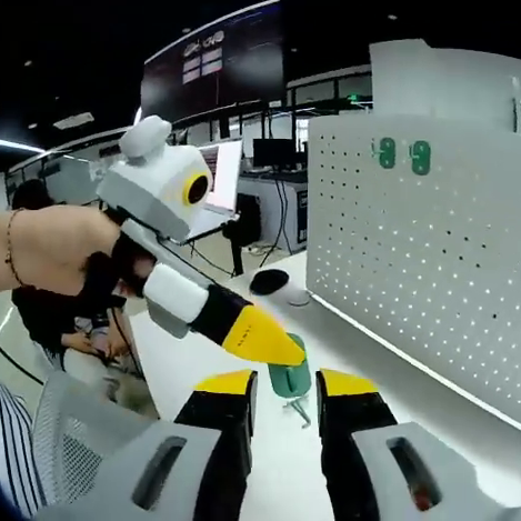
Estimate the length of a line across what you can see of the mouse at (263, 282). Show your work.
Actual size: about 8.6 cm
Endpoints: (251, 282), (287, 282)
Apparent size = 287 - 251 = 36 px
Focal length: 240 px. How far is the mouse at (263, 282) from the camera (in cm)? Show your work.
Distance from the camera = focal length * actual size / apparent size = 240 * 8.6 / 36 = 57.3 cm
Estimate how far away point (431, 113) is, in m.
1.823
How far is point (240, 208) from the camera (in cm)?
258.5
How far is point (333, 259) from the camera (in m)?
0.435
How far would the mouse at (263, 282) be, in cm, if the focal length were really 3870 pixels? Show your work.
Distance from the camera = focal length * actual size / apparent size = 3870 * 8.6 / 36 = 924.5 cm
